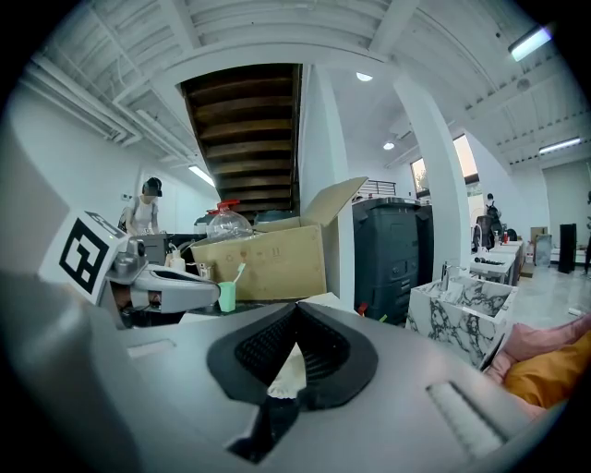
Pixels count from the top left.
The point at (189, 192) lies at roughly two hundred eighty-seven centimetres from the camera.
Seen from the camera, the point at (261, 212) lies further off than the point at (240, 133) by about one hundred ten centimetres.
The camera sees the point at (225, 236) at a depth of sixty-four centimetres.
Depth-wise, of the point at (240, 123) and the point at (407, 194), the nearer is the point at (240, 123).
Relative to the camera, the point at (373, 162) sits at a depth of four hundred ninety-four centimetres.
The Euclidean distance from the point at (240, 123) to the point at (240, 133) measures thirteen centimetres.
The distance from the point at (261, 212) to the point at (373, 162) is five hundred fifteen centimetres.
